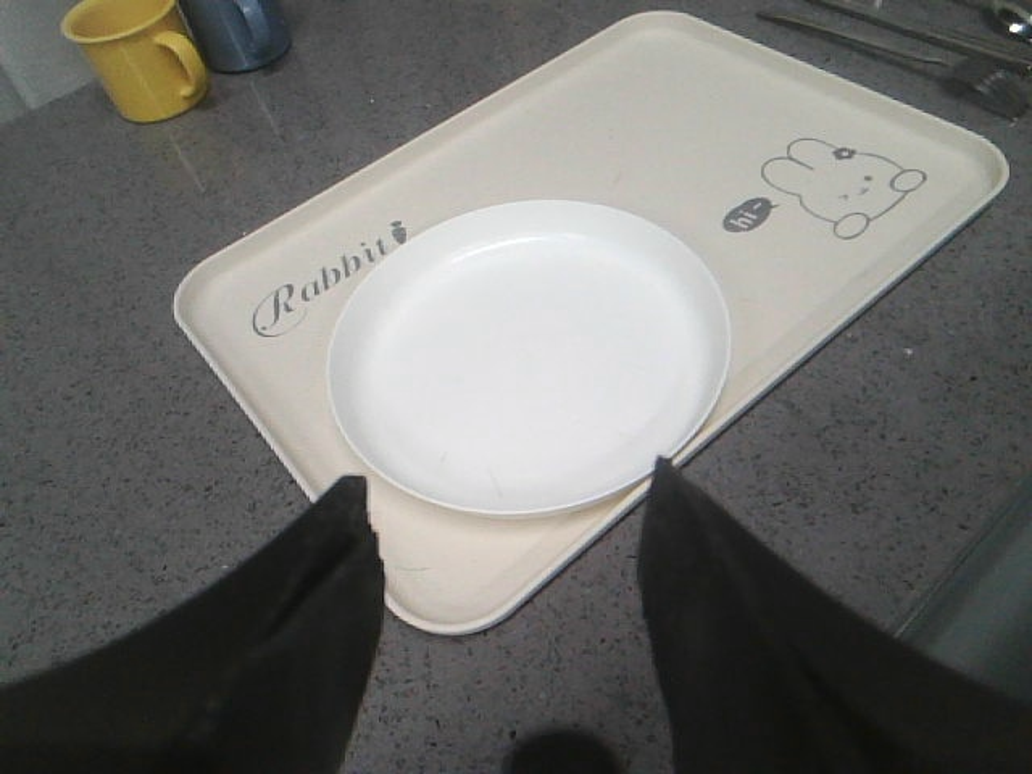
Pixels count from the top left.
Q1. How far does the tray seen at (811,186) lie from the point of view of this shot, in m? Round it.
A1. Close to 0.42 m.

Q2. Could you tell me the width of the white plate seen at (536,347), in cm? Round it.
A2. 18 cm

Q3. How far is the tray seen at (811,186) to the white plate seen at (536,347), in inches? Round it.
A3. approx 7 in

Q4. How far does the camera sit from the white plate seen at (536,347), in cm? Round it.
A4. Roughly 38 cm.

